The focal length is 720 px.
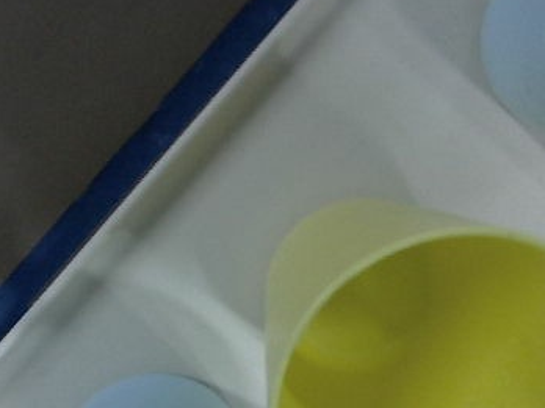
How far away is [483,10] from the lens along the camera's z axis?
0.693ft

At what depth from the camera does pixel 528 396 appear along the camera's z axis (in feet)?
0.64

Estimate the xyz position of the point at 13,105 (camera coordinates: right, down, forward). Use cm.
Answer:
(-7.4, -2.8, 20.2)

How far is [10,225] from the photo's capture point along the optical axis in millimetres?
208

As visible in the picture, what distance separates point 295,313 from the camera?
0.17 m

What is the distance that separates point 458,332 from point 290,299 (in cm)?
6.2

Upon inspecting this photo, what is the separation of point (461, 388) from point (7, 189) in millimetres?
142

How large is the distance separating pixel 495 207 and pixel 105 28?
0.417ft

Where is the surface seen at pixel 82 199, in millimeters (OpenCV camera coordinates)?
(-56, -1, 210)

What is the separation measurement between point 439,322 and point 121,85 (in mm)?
116

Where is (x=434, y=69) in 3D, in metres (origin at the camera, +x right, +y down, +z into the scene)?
(0.047, -0.039, 0.213)

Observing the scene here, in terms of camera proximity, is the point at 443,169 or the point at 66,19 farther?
the point at 443,169

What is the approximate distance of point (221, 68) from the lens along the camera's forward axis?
0.21 m

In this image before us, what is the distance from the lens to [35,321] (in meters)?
0.21

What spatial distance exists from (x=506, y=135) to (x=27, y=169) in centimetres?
14.1

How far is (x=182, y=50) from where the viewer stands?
20.6 centimetres

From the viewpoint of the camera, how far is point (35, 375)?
0.704 ft

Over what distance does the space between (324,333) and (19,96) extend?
114 mm

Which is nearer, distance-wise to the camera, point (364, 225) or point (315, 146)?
point (364, 225)

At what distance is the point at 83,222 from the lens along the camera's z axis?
0.21 m
